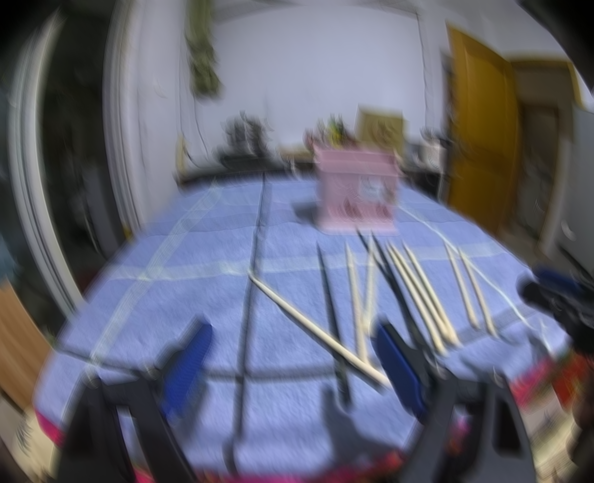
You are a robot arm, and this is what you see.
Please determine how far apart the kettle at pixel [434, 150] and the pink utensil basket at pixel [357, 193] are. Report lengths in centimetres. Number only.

124.0

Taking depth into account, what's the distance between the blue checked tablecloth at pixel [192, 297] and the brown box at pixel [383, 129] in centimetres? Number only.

133.1

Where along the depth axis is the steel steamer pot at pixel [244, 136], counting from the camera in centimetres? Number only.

126.3

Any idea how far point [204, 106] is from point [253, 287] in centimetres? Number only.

180.9

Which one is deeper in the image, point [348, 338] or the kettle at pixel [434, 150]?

kettle at pixel [434, 150]

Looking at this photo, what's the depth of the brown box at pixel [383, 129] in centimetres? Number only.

109.7

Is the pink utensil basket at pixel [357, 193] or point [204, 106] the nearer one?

pink utensil basket at pixel [357, 193]

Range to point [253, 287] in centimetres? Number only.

25.4

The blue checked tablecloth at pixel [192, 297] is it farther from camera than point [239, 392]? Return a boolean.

true

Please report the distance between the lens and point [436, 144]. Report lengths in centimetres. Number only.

109.3

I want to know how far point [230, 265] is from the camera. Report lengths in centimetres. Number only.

29.4

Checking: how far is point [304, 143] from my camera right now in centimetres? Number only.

157.3

